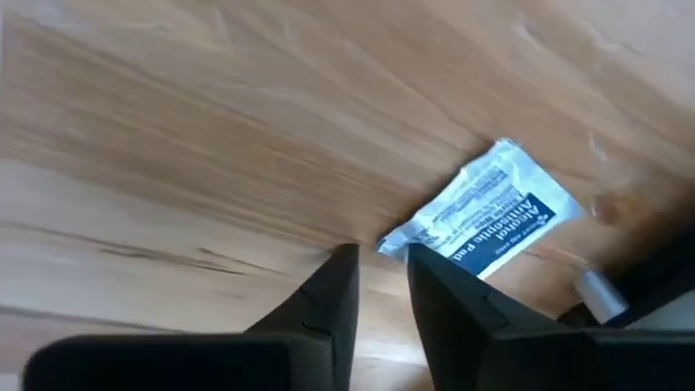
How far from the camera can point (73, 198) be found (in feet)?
0.256

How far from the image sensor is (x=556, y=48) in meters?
0.076

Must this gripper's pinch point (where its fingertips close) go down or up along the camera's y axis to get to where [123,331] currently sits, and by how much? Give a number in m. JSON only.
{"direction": "down", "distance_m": 0.025}

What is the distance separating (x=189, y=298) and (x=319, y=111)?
72 millimetres

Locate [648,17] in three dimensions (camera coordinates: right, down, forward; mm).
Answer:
(64, -39, 76)

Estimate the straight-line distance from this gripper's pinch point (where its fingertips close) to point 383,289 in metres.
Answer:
0.019

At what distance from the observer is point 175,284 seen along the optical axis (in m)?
0.102

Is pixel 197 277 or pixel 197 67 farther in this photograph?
pixel 197 277

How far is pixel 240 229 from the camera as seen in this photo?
0.093 meters

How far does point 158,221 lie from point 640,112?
0.127 metres

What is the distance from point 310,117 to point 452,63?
32mm

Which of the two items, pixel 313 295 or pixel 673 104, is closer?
pixel 313 295

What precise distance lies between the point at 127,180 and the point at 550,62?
3.85 inches

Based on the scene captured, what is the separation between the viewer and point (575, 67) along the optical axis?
0.263 ft

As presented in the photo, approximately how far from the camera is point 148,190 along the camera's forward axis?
8.0cm

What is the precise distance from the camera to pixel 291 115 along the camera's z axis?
7.5cm

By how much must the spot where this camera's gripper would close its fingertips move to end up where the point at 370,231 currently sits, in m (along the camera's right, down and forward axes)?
(-0.006, -0.008, -0.006)

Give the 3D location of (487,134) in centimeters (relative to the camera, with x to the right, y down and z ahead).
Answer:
(3.3, -1.6, 8.8)

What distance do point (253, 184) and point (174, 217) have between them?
0.022 meters

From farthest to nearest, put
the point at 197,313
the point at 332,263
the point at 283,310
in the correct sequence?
the point at 197,313, the point at 332,263, the point at 283,310

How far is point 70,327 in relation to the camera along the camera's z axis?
10.5cm

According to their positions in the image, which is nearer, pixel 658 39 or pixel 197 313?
pixel 658 39

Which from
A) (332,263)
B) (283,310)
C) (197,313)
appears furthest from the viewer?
(197,313)

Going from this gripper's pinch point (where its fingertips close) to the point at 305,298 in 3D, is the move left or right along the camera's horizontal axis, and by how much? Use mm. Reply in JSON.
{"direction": "left", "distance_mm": 20}

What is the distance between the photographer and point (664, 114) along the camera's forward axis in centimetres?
9.4

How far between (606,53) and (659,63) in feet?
0.054

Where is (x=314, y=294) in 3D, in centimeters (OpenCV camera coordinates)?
(-0.8, 2.0, 7.1)
